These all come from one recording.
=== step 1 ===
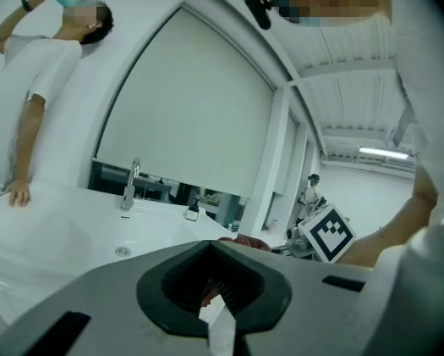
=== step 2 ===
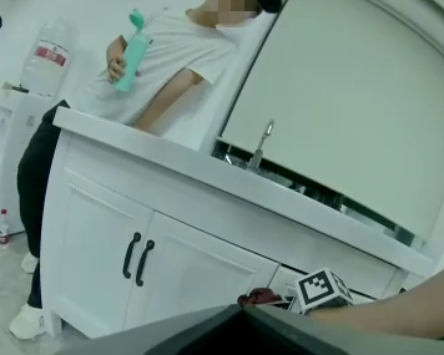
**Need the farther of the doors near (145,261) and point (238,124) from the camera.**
Point (238,124).

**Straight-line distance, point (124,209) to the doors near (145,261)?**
Around 129 mm.

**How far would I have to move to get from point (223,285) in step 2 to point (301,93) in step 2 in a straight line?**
Around 1076 mm.

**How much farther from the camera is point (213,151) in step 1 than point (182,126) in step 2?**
227 mm.

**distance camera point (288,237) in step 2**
Around 361 mm.

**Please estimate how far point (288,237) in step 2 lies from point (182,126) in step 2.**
Around 714 mm.

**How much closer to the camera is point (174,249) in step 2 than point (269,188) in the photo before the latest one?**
1192 mm.

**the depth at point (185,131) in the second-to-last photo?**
Around 919 mm.

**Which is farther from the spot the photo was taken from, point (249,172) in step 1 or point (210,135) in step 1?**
Point (249,172) in step 1.

